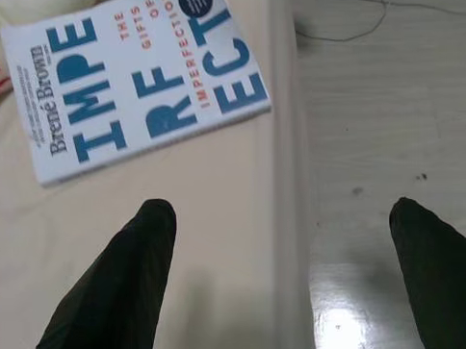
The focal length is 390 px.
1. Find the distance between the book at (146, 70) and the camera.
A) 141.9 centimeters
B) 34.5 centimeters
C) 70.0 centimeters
B) 34.5 centimeters
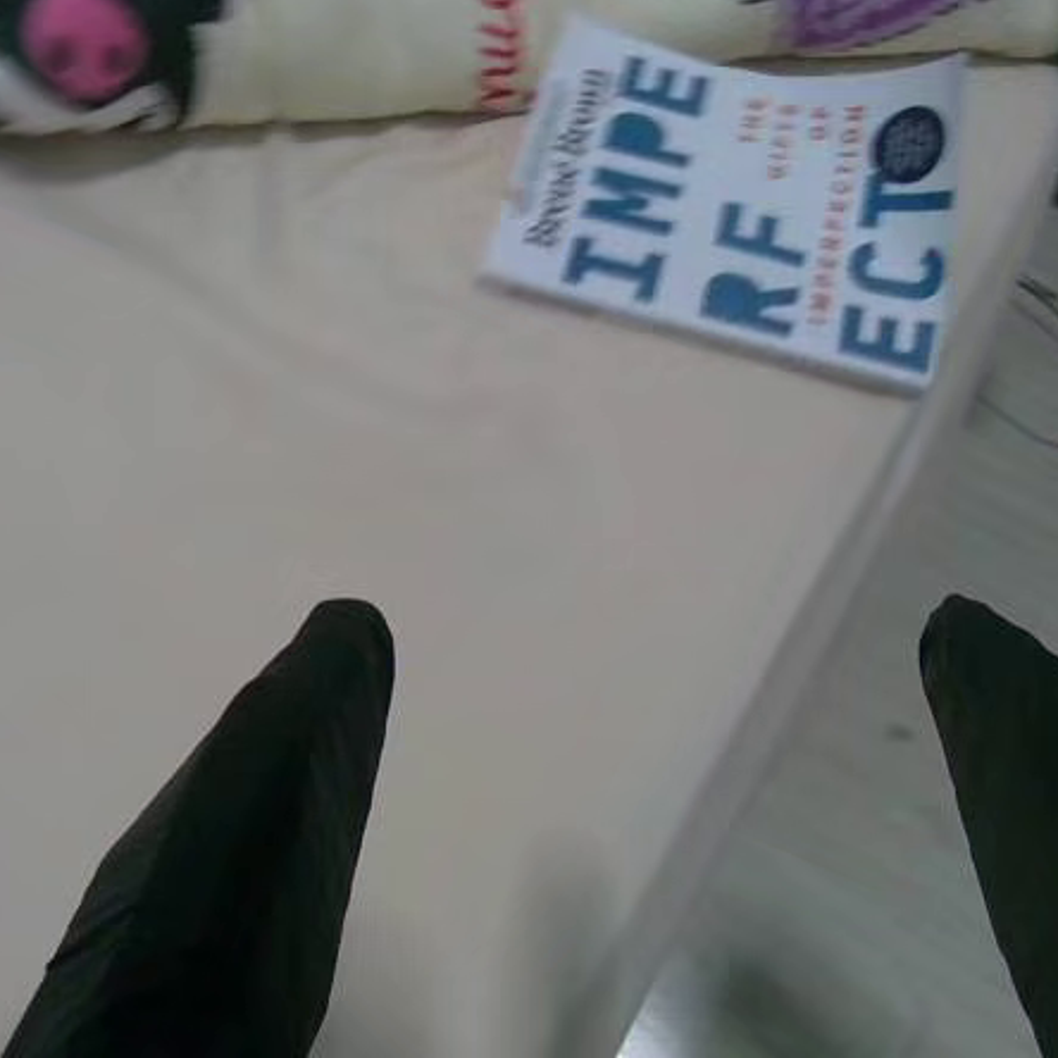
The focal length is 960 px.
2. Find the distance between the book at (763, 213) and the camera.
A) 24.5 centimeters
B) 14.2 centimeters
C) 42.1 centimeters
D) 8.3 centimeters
C) 42.1 centimeters
